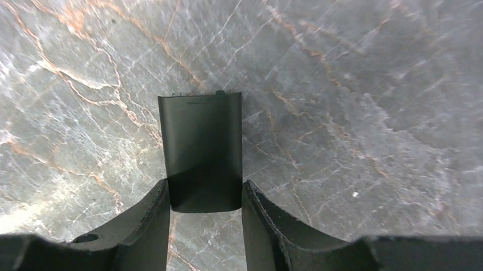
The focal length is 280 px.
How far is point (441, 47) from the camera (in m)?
0.135
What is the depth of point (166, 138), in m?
0.133
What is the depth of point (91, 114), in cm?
14.9
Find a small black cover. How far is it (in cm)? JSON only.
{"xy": [200, 118], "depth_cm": 13.0}
